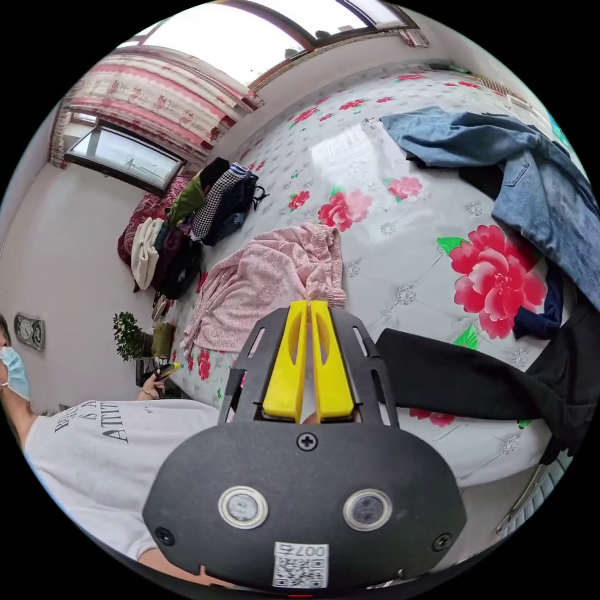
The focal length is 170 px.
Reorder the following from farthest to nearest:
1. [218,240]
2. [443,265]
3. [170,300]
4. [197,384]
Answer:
[170,300] → [218,240] → [197,384] → [443,265]

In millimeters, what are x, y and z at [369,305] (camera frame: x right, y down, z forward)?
(147, 0, 358)

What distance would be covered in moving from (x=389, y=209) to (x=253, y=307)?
0.51 metres

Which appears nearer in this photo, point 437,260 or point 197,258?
point 437,260

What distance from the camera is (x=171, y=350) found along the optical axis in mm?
1142

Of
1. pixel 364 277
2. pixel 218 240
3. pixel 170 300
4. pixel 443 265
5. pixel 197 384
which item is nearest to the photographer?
pixel 443 265

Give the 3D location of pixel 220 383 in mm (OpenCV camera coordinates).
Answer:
(-320, 312, 617)

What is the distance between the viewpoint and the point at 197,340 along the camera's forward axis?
2.728 feet

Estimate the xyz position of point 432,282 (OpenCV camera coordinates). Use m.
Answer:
(0.261, -0.045, 0.286)

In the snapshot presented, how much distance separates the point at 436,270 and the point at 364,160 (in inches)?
18.07

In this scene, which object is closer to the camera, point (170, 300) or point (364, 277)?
point (364, 277)

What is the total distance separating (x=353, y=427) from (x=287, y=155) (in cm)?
112.7

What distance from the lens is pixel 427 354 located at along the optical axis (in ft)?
0.84

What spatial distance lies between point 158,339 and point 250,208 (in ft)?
3.99

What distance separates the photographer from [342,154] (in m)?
0.52

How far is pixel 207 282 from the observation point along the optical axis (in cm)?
87.3

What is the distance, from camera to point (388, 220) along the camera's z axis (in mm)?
368

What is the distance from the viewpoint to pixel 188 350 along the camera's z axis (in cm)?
88.7

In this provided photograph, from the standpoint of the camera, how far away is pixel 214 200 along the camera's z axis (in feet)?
2.45

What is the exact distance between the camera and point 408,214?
13.39 inches

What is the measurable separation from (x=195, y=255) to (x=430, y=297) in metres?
1.29

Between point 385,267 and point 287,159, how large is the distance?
0.84 meters

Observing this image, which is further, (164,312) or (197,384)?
(164,312)
